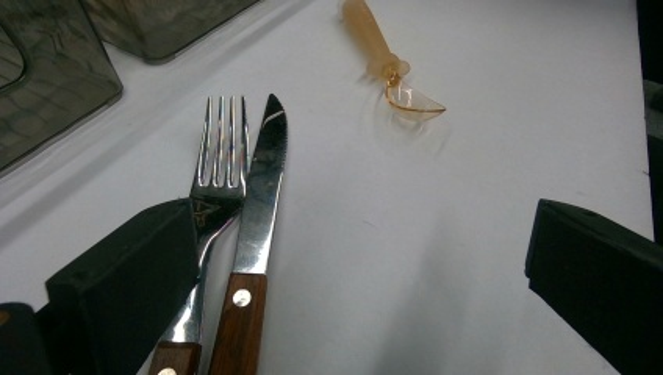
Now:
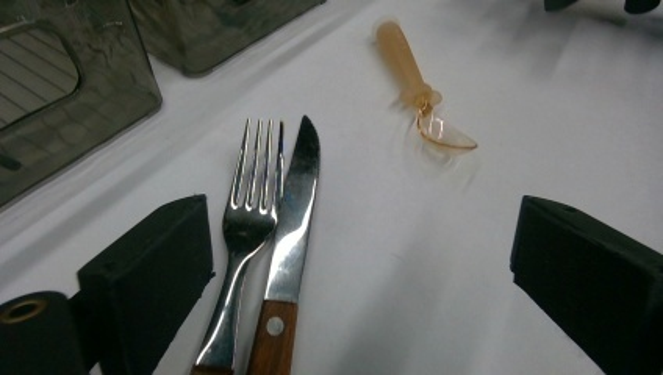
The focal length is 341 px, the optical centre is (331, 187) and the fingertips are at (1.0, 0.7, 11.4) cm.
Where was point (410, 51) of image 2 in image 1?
[376, 24]
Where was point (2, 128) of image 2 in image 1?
out of view
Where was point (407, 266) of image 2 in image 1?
[381, 233]
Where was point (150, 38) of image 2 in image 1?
[107, 27]
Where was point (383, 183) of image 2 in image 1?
[353, 154]
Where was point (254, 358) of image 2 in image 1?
[221, 331]
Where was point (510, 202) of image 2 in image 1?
[485, 165]
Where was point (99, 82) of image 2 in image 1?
[49, 69]
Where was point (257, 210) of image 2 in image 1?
[224, 186]
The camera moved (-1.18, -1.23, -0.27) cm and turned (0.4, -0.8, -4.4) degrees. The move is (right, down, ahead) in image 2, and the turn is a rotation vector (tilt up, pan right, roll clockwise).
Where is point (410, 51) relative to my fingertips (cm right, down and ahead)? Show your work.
In image 1: (376, 24)
Lens distortion: small
With the camera's turn undone = (376, 24) rotated by (-0.4, 0.8, 4.4) degrees = (393, 31)
Shift in y = 31 − 51 = -20 px
Pixels from centre = 31 − 187 = -156 px
Depth = (focal length × move down − pixels from centre × move ahead) ÷ shift = (341 × (-1.23) − (-156) × (-0.27)) ÷ (-20) = (-419.43 − 42.12) ÷ (-20) = -461.55 ÷ (-20) = 23.1 cm
Right of the camera = (x − centre x) × depth ÷ focal length = (410 − 331) × 23.1 ÷ 341 = 5.4 cm
Down from the camera = (y − centre y) × depth ÷ focal length = (51 − 187) × 23.1 ÷ 341 = -9.2 cm
Offset = (right, down, depth) − fingertips = (5.4, -9.2, 23.1) − (1.0, 0.7, 11.4) = (4.4, -9.9, 11.7) cm
If I closed now, would that point be between the fingertips? no
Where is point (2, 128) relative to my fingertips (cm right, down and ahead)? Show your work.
In image 1: out of view, so can't triangulate
Estimated depth ≈ 12.7 cm
Right of the camera = (x − centre x) × depth ÷ focal length = (2 − 331) × 12.7 ÷ 341 = -12.3 cm
Down from the camera = (y − centre y) × depth ÷ focal length = (128 − 187) × 12.7 ÷ 341 = -2.2 cm
Offset = (right, down, depth) − fingertips = (-12.3, -2.2, 12.7) − (1.0, 0.7, 11.4) = (-13.3, -2.9, 1.3) cm
If I closed now, would that point be between the fingertips? no
